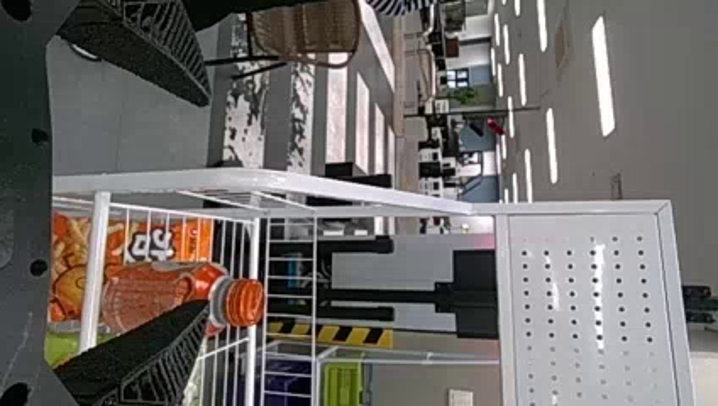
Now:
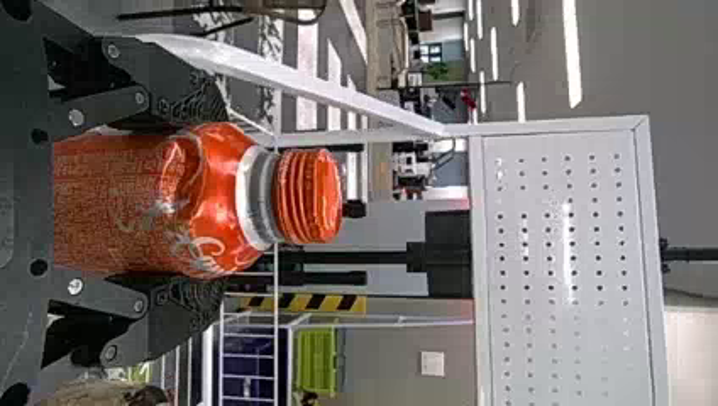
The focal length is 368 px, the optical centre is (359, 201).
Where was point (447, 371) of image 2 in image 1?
out of view
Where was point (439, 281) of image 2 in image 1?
[467, 322]
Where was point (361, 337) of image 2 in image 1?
[388, 373]
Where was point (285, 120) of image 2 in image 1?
[315, 153]
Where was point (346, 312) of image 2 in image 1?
[372, 345]
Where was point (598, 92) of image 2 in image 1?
[631, 119]
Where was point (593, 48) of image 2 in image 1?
[625, 76]
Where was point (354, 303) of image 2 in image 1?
[381, 337]
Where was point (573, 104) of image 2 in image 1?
[605, 131]
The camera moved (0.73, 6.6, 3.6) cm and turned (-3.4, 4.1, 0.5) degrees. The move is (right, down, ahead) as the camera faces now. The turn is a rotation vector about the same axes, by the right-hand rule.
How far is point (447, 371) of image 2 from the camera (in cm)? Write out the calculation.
In image 1: out of view, so can't triangulate
Depth ≈ 197.4 cm
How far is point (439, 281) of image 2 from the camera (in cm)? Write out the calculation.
In image 1: (467, 322)
Lens distortion: small
With the camera's turn undone = (467, 322) rotated by (3.4, -4.1, -0.5) degrees = (438, 296)
Parallax in y = 296 - 281 = 15 px
Pixels from centre = 296 - 201 = 95 px
Depth = (focal length · move down - pixels from centre · move ahead) / parallax = (368 · 6.6 - 95 · 3.6) / 15 = (2428.8 - 342) / 15 = 2086.8 / 15 = 139.1 cm
